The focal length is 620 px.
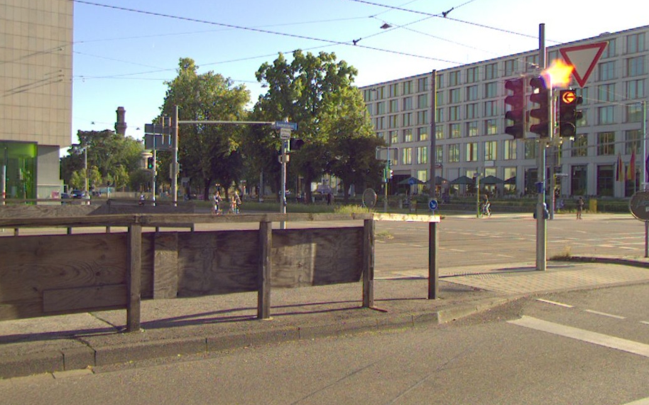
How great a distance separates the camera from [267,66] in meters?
64.6

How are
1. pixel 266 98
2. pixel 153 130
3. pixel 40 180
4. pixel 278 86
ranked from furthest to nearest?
pixel 266 98
pixel 278 86
pixel 40 180
pixel 153 130

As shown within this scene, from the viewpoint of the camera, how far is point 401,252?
1468 centimetres

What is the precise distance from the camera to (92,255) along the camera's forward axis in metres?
5.42

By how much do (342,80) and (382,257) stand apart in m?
54.6

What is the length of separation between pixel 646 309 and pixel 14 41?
37.1 metres

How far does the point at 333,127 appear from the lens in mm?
58731

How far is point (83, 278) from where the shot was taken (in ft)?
17.6

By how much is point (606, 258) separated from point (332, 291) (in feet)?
24.7

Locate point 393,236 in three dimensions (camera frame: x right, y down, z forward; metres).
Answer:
(2.07, 1.00, 19.38)

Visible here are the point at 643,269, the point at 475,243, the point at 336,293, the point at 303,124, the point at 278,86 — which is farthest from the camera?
the point at 278,86

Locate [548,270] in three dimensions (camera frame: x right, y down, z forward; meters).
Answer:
(3.83, 1.13, 11.20)

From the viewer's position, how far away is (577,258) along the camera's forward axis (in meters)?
13.3

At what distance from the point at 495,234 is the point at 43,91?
94.5 ft

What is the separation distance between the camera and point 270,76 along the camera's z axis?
64249 mm

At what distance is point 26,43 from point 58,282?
118 ft

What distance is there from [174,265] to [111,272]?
620 millimetres

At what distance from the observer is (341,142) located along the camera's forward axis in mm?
59362

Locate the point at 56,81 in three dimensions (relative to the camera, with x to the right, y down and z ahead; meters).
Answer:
(-16.78, -7.26, 37.00)

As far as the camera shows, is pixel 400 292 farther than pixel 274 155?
No

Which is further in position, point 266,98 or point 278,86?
point 266,98

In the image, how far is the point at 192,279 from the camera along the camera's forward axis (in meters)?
6.05

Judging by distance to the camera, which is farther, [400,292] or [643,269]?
[643,269]
